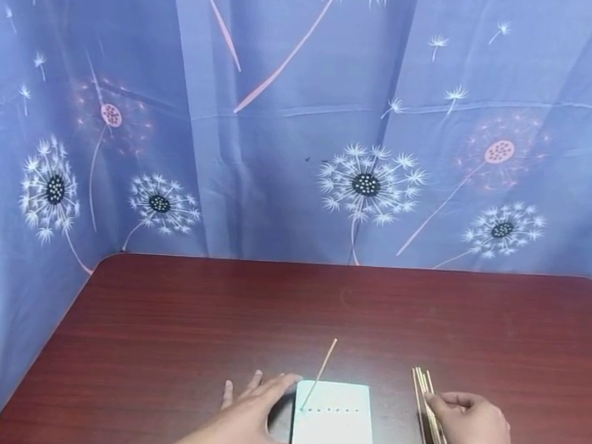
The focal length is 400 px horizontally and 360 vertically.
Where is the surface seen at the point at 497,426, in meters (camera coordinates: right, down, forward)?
(0.226, 0.255, 0.449)

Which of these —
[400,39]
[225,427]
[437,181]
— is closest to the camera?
[225,427]

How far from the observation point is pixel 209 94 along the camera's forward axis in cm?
57.9

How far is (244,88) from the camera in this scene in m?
0.575

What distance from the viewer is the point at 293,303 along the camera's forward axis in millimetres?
725

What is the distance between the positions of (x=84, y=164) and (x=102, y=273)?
0.237 m

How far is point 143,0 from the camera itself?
0.513m

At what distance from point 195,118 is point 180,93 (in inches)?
1.72

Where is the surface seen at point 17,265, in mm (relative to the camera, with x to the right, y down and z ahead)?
(-358, 62, 509)

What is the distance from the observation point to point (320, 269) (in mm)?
820

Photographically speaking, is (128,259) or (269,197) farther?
(128,259)

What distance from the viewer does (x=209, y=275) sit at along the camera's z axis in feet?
2.573

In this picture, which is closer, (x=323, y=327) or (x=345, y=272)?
(x=323, y=327)

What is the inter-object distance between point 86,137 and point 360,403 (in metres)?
0.627

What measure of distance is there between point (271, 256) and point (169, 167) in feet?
0.908

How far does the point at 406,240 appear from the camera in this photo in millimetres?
758

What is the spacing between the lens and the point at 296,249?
79.3 cm

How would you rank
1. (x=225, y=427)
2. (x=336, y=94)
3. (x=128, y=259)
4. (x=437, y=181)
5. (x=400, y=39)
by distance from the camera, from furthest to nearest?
1. (x=128, y=259)
2. (x=437, y=181)
3. (x=336, y=94)
4. (x=400, y=39)
5. (x=225, y=427)

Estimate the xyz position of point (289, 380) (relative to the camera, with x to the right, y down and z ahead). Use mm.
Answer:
(-9, 240, 541)

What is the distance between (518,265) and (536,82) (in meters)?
0.419

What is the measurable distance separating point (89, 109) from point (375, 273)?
2.014 feet

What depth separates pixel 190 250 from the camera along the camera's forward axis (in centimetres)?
81.2

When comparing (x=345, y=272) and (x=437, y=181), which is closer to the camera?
(x=437, y=181)
